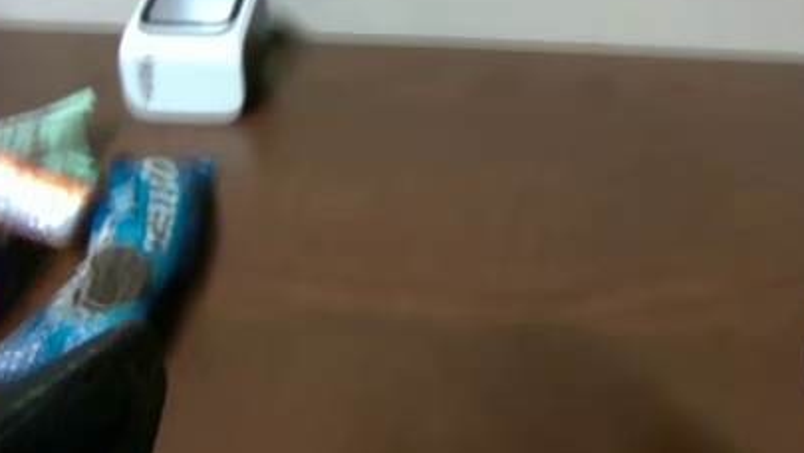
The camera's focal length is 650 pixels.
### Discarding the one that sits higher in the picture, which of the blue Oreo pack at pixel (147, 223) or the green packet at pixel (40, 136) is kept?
The blue Oreo pack.

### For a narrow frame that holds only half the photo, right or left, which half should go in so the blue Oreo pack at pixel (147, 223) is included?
Left.

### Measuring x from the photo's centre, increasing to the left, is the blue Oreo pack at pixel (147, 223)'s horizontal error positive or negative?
Positive.

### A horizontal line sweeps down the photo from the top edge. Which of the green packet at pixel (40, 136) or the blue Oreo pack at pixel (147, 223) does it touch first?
The green packet.

